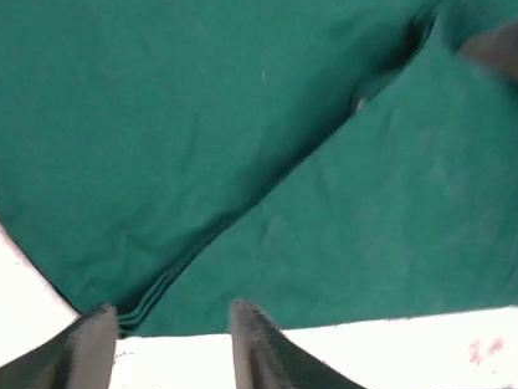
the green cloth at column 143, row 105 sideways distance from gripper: Left: 1.7 cm.
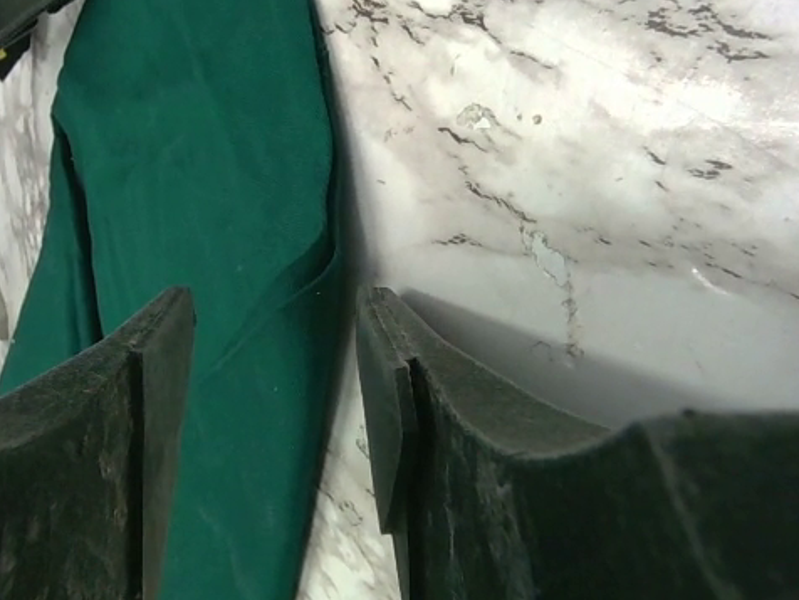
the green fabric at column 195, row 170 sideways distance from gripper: Left: 3.1 cm.
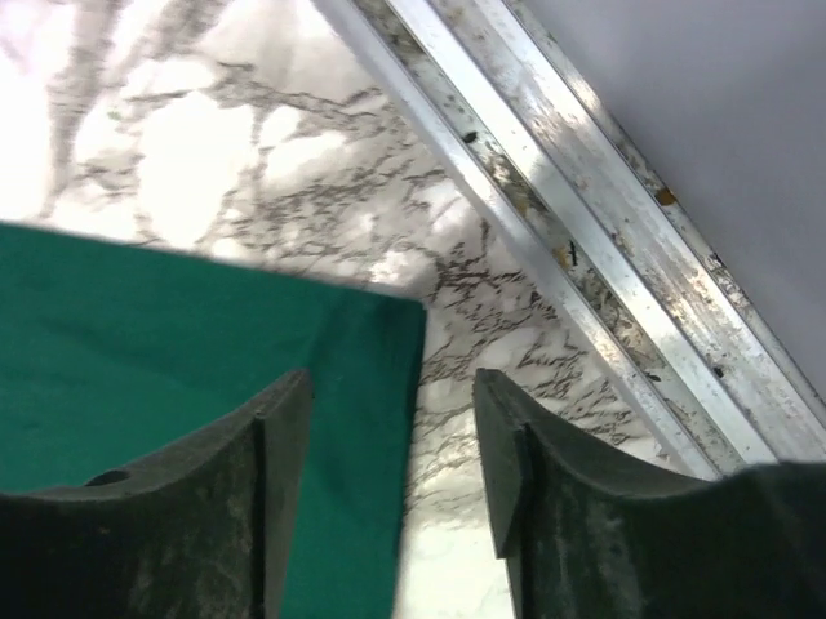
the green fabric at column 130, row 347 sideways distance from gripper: Left: 10.5 cm.
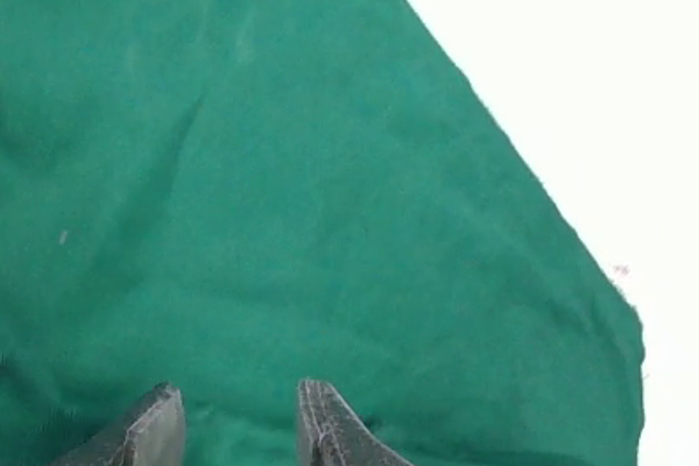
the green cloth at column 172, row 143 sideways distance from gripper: Left: 2.2 cm.
